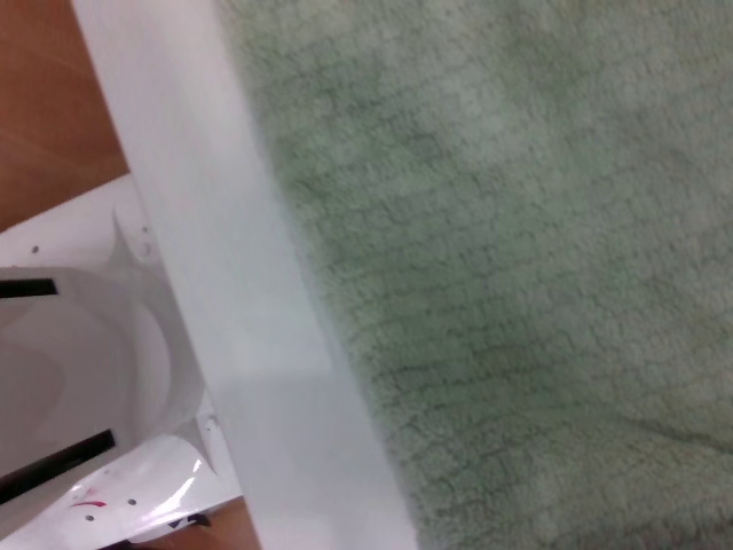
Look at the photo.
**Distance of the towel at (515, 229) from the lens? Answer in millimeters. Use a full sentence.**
Seen from the camera, the towel at (515, 229) lies at a depth of 236 mm.

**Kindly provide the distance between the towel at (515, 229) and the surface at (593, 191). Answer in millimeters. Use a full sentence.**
The segment joining the towel at (515, 229) and the surface at (593, 191) has a length of 28 mm.

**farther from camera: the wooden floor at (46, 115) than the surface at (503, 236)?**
Yes

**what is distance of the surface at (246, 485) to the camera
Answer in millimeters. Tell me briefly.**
The scene depth at the surface at (246, 485) is 264 mm.

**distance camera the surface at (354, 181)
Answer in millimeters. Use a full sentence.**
The surface at (354, 181) has a depth from the camera of 243 mm.

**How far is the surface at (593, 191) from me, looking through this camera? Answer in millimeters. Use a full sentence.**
In this image, the depth of the surface at (593, 191) is roughly 232 mm.

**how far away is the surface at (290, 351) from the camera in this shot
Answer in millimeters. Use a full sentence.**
The image puts the surface at (290, 351) at a depth of 259 mm.

